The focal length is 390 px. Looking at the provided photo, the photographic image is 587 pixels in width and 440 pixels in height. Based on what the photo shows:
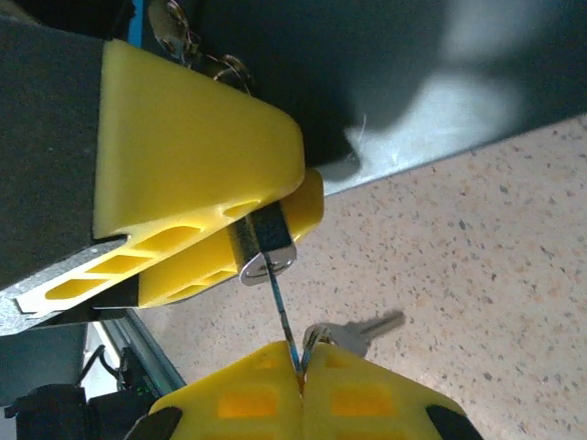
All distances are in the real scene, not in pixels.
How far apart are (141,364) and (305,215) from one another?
492mm

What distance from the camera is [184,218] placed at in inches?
2.72

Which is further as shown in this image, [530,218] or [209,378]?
[530,218]

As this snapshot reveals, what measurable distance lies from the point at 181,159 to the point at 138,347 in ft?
1.720

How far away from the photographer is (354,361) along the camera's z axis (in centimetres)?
7.9

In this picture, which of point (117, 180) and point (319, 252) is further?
point (319, 252)

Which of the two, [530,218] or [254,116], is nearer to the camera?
[254,116]

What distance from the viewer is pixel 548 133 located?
0.561 ft

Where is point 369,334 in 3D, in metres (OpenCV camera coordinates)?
(0.047, 0.071, 0.242)

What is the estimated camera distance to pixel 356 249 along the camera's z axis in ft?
0.827

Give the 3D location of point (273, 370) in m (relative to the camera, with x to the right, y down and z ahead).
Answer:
(-0.004, 0.029, 0.076)

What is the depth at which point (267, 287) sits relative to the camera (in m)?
0.320

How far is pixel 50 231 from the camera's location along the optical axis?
6.3 cm

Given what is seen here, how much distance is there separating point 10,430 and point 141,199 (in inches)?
17.57

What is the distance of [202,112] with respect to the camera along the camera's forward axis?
0.236 feet

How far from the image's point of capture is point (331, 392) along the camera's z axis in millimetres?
69

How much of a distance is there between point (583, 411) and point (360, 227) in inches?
5.51

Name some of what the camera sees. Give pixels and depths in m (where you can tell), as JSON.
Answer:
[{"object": "padlock", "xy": [263, 242], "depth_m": 0.089}, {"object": "spare key", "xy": [360, 330], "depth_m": 0.247}, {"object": "tin", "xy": [396, 64]}]
